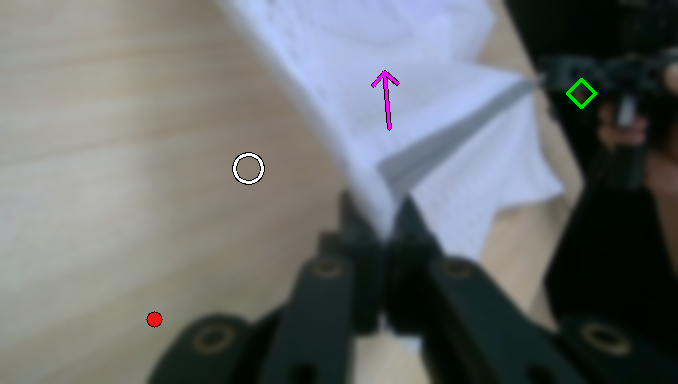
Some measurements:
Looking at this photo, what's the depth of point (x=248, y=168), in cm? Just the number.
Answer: 14.1
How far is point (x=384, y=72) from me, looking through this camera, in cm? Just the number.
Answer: 21.0
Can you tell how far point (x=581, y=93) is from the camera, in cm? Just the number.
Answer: 30.1
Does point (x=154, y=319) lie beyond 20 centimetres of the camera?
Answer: no
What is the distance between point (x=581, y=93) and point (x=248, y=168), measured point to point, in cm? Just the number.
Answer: 30.6
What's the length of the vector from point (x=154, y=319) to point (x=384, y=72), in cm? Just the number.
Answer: 17.4
